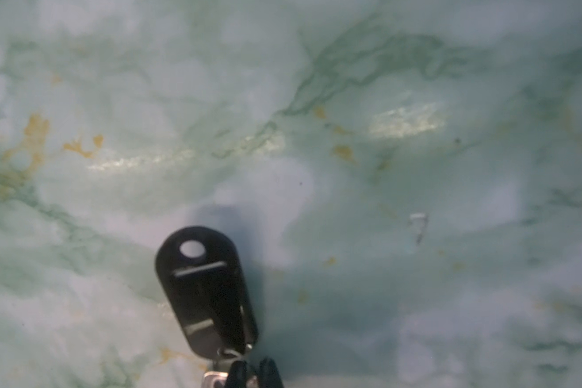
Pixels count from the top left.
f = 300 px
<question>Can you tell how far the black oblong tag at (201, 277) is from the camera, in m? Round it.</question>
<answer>Approx. 0.09 m</answer>
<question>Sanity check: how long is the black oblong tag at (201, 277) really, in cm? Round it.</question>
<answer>Approx. 4 cm</answer>
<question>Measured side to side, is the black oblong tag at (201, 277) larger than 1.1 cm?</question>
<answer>Yes</answer>
